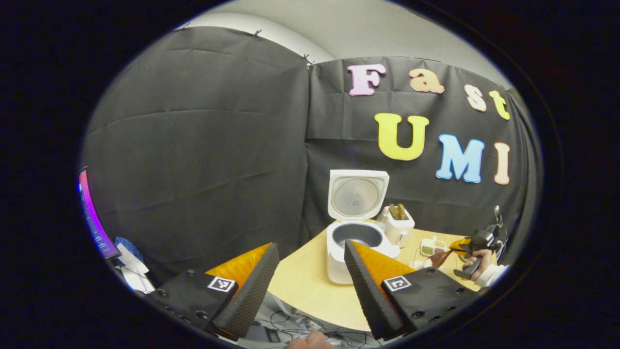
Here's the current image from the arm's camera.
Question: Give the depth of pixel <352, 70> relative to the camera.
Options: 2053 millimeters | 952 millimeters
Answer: 952 millimeters

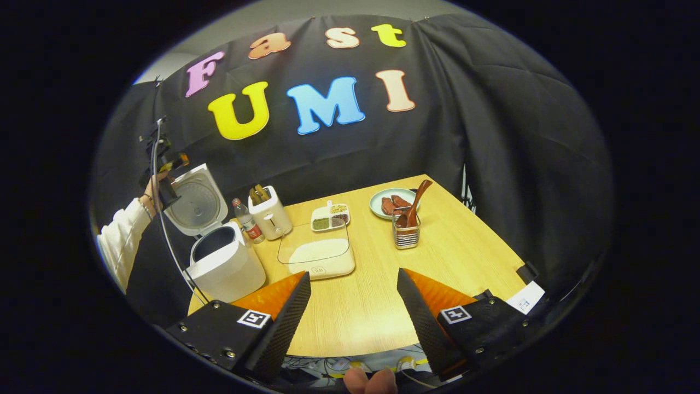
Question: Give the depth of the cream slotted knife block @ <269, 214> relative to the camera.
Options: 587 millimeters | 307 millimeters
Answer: 587 millimeters

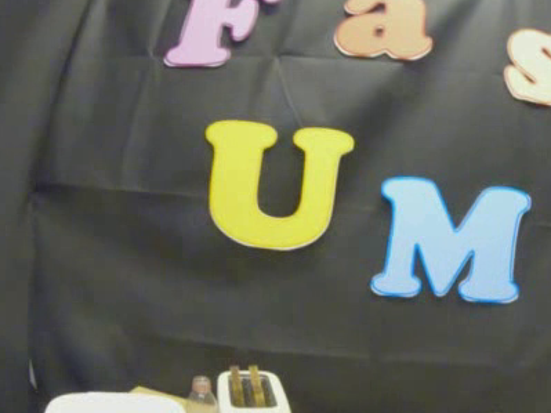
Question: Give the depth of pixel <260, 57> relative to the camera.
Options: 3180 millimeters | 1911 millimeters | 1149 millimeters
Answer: 1149 millimeters

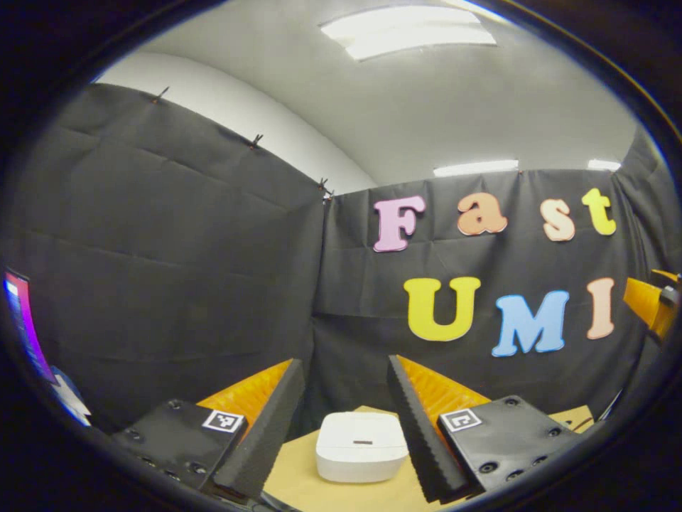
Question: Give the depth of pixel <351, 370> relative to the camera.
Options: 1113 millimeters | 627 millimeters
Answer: 1113 millimeters

